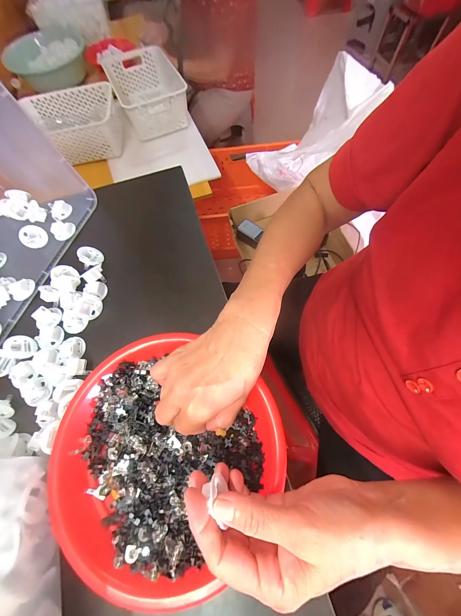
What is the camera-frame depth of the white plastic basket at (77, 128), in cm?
78.4
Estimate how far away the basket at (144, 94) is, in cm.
86.5
